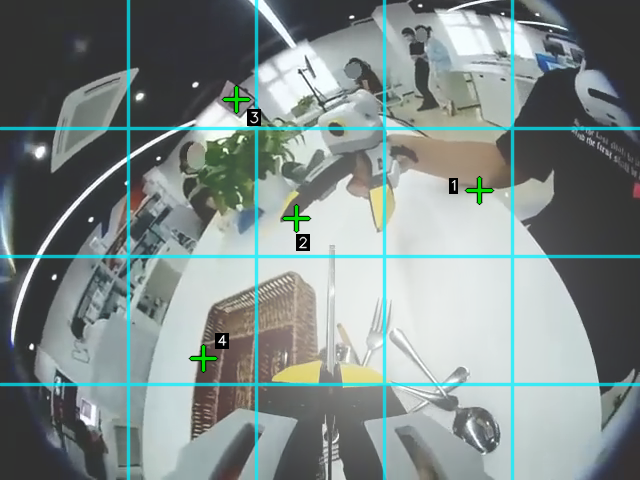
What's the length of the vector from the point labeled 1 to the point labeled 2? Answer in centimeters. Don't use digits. Forty-five centimetres
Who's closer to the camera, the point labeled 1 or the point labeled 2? The point labeled 1
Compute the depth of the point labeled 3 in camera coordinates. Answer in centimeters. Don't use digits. One hundred thirty-two centimetres
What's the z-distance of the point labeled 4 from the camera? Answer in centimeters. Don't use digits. Thirty-three centimetres
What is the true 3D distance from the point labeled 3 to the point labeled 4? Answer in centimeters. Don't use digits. One hundred ninety-seven centimetres
